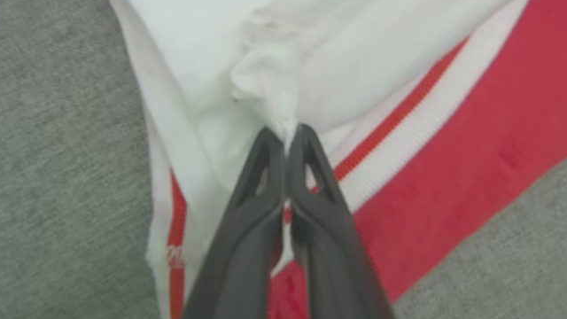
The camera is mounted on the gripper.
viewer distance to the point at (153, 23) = 0.103m
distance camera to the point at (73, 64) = 0.107m
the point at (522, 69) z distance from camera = 0.125m
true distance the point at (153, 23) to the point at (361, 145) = 0.063m
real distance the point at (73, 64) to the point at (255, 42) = 0.047m
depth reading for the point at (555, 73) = 0.127m
